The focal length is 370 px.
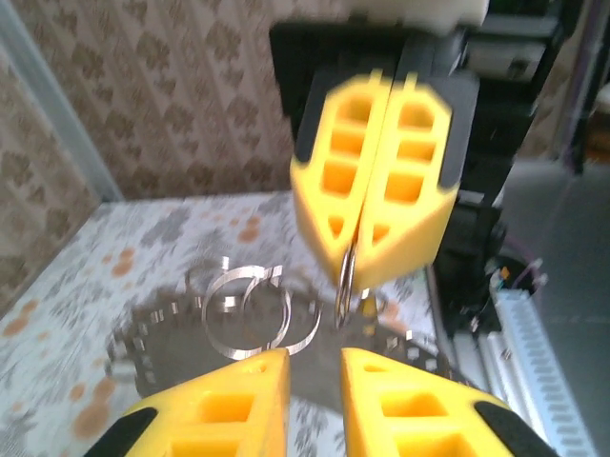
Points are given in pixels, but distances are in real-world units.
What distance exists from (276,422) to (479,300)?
1.639 ft

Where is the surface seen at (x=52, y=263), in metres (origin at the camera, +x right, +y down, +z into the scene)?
(-0.504, 0.067, 0.725)

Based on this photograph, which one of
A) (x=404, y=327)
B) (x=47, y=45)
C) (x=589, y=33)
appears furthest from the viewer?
(x=47, y=45)

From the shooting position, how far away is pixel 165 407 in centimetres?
6.5

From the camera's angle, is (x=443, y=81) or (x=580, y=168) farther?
(x=580, y=168)

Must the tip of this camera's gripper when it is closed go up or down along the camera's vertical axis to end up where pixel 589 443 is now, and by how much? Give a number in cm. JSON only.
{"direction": "down", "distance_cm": 17.9}

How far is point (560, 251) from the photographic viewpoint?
0.56 m

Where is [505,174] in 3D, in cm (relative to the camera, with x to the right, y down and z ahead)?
(8.2, -2.3, 15.4)

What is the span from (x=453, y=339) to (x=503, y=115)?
0.40 metres

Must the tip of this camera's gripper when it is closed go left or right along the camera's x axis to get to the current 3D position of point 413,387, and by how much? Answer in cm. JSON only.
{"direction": "right", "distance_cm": 1.8}

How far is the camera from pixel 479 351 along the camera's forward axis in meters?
0.46

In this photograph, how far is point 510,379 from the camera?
425 millimetres

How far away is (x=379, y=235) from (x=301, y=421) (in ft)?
1.27

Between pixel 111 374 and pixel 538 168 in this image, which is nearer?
pixel 111 374

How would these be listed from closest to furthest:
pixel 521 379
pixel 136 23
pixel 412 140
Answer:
pixel 412 140 < pixel 521 379 < pixel 136 23

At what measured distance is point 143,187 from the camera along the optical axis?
2.999 feet

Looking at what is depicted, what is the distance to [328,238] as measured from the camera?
0.11m

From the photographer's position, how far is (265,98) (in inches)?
28.68

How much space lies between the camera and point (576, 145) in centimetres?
67.7

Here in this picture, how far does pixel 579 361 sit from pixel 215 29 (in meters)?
0.74

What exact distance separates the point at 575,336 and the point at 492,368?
116mm

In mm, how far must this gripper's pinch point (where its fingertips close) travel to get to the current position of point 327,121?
73

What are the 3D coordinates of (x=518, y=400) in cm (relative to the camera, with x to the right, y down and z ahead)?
(23.3, 19.0, 40.7)

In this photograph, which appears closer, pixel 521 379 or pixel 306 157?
pixel 306 157

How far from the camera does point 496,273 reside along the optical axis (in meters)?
0.54

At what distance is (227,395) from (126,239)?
76.4 cm

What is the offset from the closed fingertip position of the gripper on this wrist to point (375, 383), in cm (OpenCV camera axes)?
(1.1, -0.5, -2.2)
